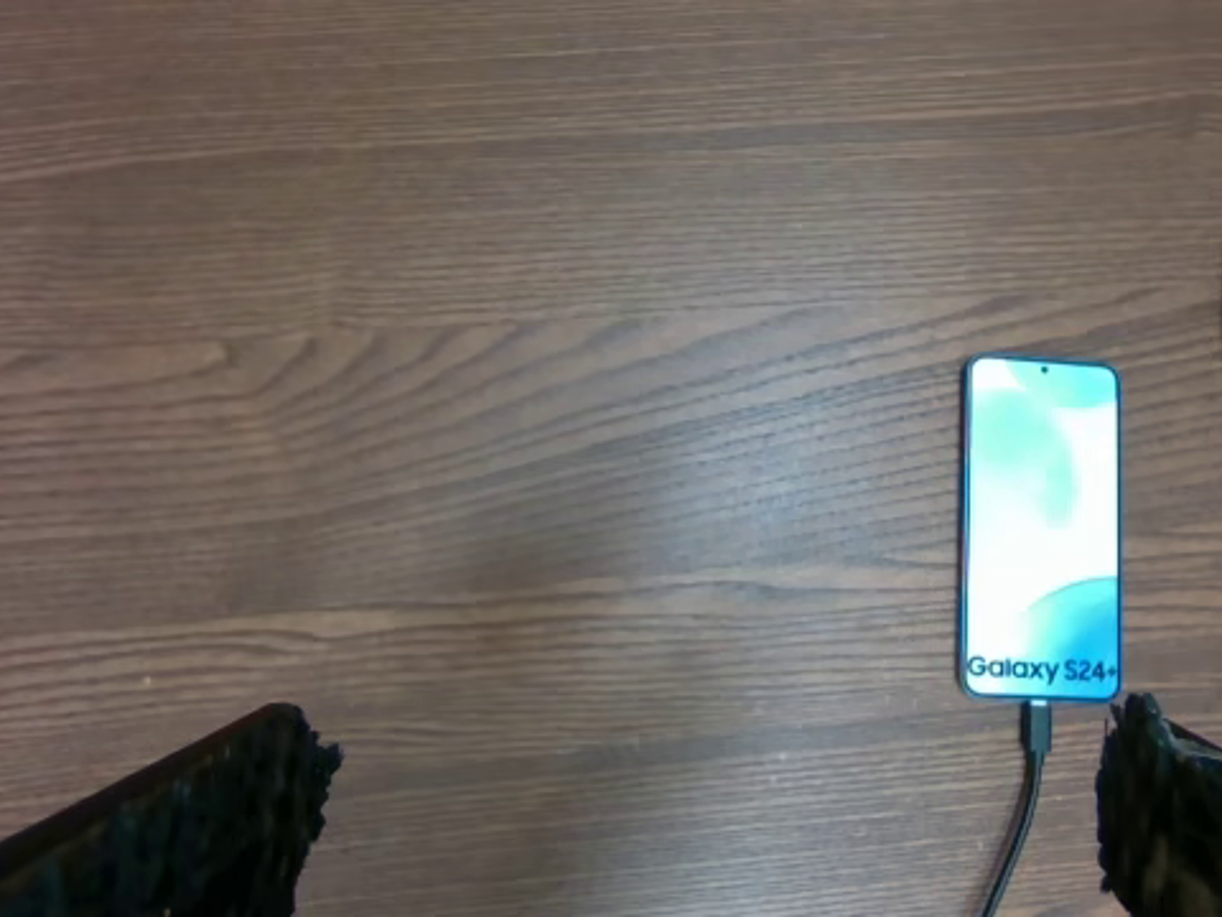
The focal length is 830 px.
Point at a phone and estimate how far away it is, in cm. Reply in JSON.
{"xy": [1039, 627], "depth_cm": 37.7}
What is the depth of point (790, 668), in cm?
37.3
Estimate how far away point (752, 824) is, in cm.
36.3
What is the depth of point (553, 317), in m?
0.38
